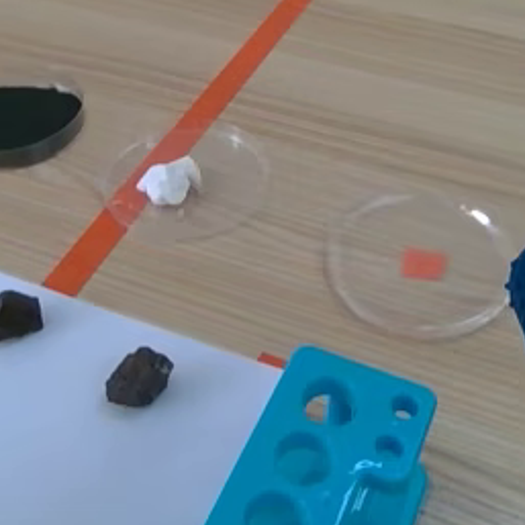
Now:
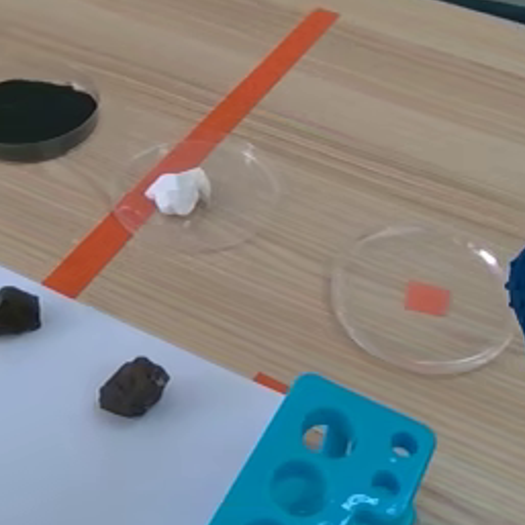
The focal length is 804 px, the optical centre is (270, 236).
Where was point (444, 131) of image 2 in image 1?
[430, 97]
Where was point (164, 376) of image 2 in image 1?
[168, 364]
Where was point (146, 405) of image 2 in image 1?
[152, 394]
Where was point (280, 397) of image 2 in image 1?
[279, 372]
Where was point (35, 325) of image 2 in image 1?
[37, 327]
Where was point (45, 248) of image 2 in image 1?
[42, 249]
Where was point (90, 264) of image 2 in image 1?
[88, 261]
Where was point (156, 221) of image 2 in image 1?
[149, 213]
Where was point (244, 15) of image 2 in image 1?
[221, 1]
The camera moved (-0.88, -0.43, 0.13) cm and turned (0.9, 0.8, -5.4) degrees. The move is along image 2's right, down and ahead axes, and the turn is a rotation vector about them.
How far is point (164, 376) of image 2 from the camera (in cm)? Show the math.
Match in image 1: (168, 364)
Lens distortion: small
Without the rotation = (168, 364) rotated by (-0.9, -0.8, 5.4) degrees = (144, 366)
Disparity in x = 144 - 164 = -20 px
Pixels from centre = 144 - 270 = -126 px
Depth = (focal length · move right - pixels from centre · move ahead) / disparity = (804 · (-0.88) - (-126) · 0.13) / (-20) = (-707.52 - (-16.38)) / (-20) = -691.14 / (-20) = 34.6 cm
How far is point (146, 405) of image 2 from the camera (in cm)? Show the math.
Match in image 1: (152, 394)
Lens distortion: small
Without the rotation = (152, 394) rotated by (-0.9, -0.8, 5.4) degrees = (125, 395)
Disparity in x = 125 - 146 = -21 px
Pixels from centre = 125 - 270 = -145 px
Depth = (focal length · move right - pixels from centre · move ahead) / disparity = (804 · (-0.88) - (-145) · 0.13) / (-21) = (-707.52 - (-18.85)) / (-21) = -688.67 / (-21) = 32.8 cm
